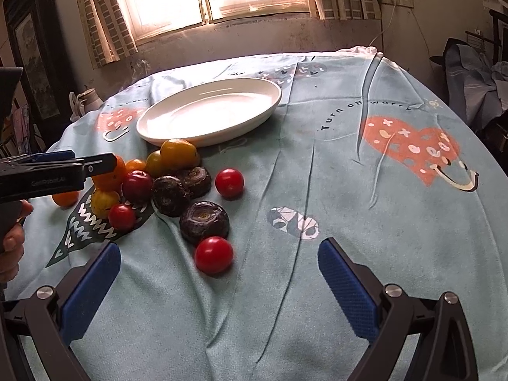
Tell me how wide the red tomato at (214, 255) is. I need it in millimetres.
I'd put it at 30 millimetres.
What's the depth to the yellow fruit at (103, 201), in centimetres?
It's 25.2 centimetres away.
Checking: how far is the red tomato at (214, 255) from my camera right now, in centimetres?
I'd say 17.3 centimetres.
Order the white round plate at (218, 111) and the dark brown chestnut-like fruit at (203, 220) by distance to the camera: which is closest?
The dark brown chestnut-like fruit is closer.
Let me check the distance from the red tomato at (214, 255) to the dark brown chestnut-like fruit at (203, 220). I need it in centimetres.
It comes to 3.9 centimetres.
